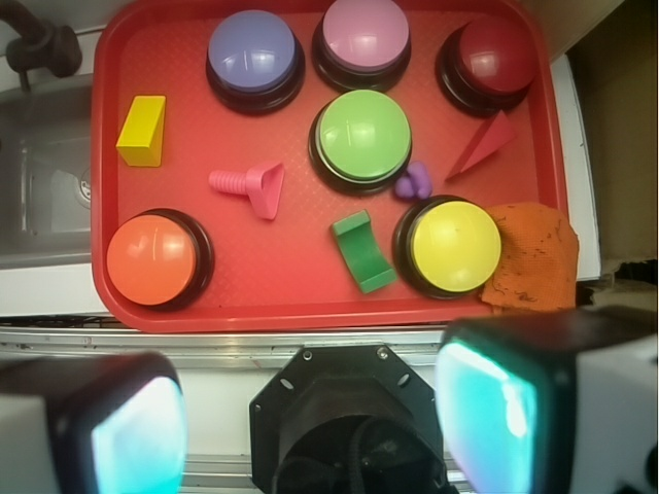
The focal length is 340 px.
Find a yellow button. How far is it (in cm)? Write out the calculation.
Location: (456, 241)
Endpoints: (455, 201), (455, 291)
Apparent size = 291 − 201 = 90 px
Actual size ≈ 7.2 cm
Distance = focal length × actual size ÷ apparent size = 340 × 7.2 ÷ 90 = 27.2 cm
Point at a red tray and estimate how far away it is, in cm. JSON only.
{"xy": [280, 277], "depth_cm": 30.1}
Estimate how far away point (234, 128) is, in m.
0.307
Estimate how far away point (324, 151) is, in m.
0.272
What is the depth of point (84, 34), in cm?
31.3
